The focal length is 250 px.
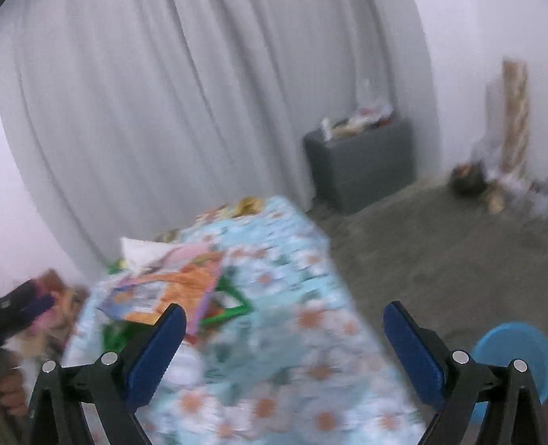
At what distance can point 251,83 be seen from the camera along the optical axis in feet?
3.269

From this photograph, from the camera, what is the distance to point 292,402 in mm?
188

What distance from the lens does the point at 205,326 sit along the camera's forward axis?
0.999 ft

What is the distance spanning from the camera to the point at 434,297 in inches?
26.29

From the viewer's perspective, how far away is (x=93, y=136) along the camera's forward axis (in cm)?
88.8

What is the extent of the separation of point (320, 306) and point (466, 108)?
1.436m

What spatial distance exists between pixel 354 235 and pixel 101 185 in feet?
4.108

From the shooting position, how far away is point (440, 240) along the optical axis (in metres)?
0.846

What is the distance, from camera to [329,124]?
3.517 ft

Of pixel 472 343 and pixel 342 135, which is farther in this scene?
pixel 342 135

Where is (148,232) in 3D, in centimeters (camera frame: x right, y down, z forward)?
(-65.3, 4.4, 116.3)

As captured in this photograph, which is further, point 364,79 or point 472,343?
point 364,79

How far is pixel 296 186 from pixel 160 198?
2.271ft

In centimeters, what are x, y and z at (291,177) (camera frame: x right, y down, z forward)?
(9.0, -23.2, 124.7)

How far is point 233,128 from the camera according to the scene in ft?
3.472

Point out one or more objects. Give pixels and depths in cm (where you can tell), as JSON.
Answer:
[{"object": "blue bin", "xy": [514, 351]}, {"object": "cloth", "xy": [279, 395], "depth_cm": 19.9}]

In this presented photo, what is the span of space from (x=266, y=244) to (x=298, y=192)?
0.912 metres

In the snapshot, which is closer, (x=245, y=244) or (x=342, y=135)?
(x=245, y=244)
